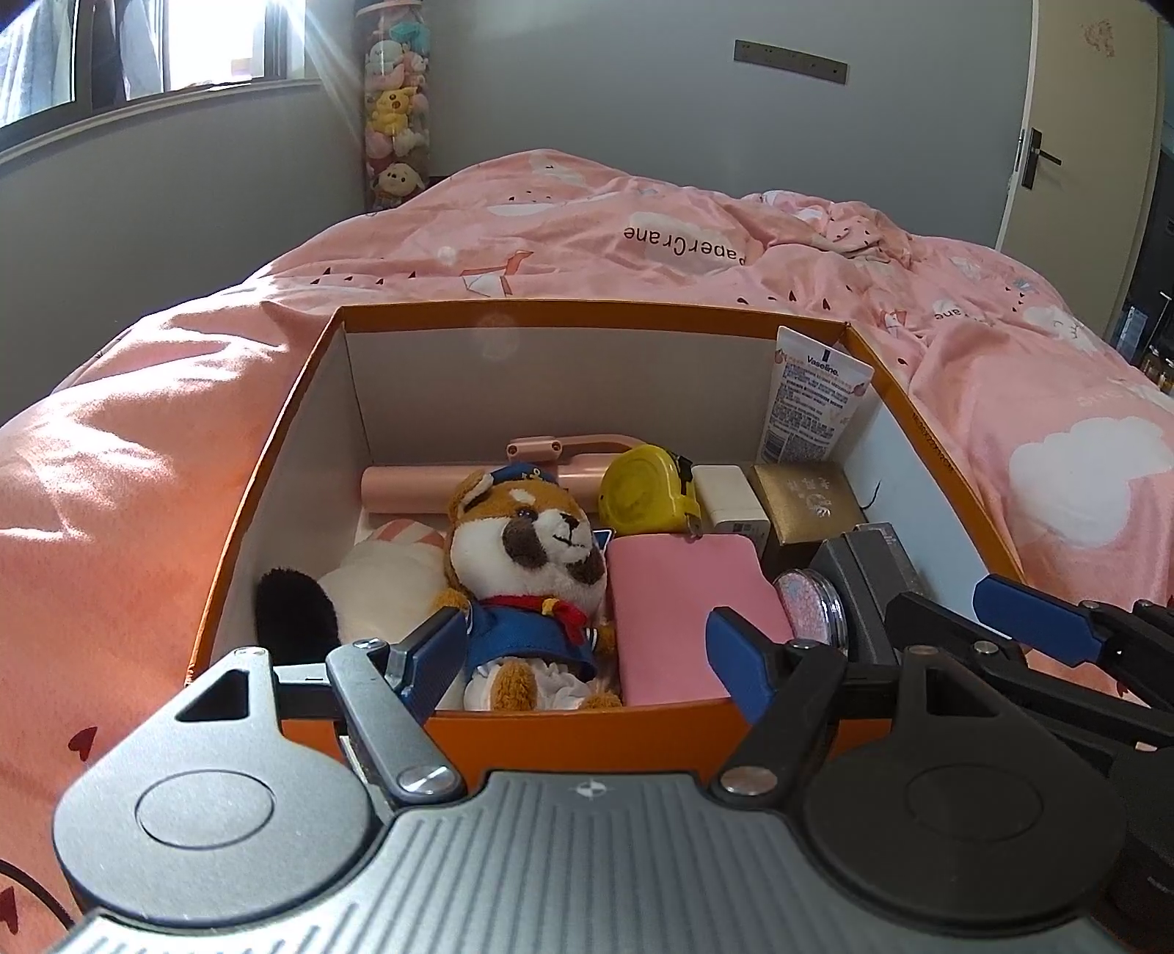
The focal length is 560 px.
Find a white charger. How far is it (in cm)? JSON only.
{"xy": [731, 496], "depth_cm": 30.5}
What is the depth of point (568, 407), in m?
0.316
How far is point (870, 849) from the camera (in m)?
0.046
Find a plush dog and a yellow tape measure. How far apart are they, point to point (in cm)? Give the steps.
Plush dog: at (525, 558), depth ≈ 21.3 cm
Yellow tape measure: at (646, 489), depth ≈ 28.5 cm
Difference across the image ≈ 6.0 cm
Depth difference = 28.5 - 21.3 = 7.2 cm
Distance = √(difference across the image² + depth difference²) = √(6.0² + 7.2²) = 9.4 cm
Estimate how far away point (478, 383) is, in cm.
29.6
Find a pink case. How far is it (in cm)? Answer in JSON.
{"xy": [687, 610], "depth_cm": 22.9}
